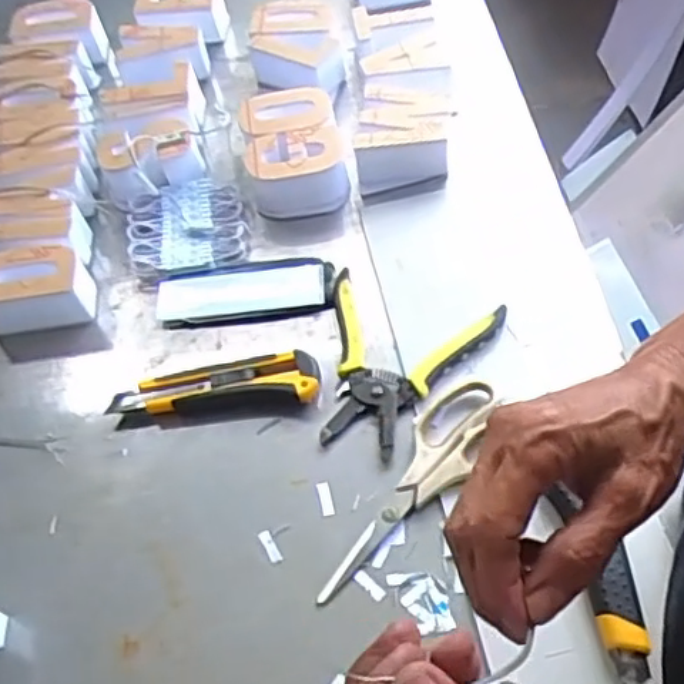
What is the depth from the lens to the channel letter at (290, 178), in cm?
73.1
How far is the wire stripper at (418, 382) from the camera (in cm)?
62.9
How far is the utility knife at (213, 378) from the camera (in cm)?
62.0
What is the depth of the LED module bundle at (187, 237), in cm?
71.6
